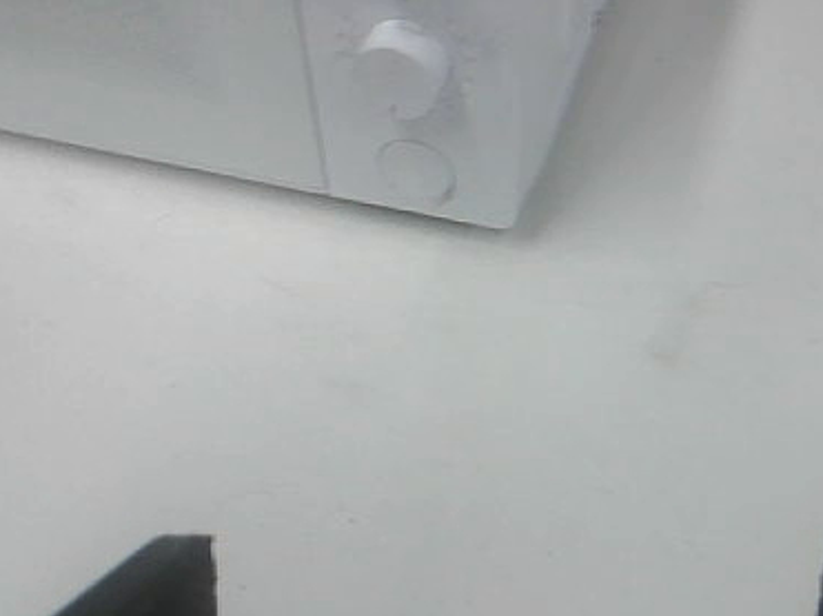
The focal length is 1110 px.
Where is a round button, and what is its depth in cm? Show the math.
Location: (402, 65)
Edges: (359, 48), (443, 90)
Size in pixels = sqrt((443 - 359)**2 + (90 - 48)**2) = 94 px
Physical size ~ 3.5 cm
Distance = focal length * physical size / size in pixels = 1110 * 3.5 / 94 = 41.3 cm
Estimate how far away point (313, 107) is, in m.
0.479
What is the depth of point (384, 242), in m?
0.529
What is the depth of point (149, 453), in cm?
46.1
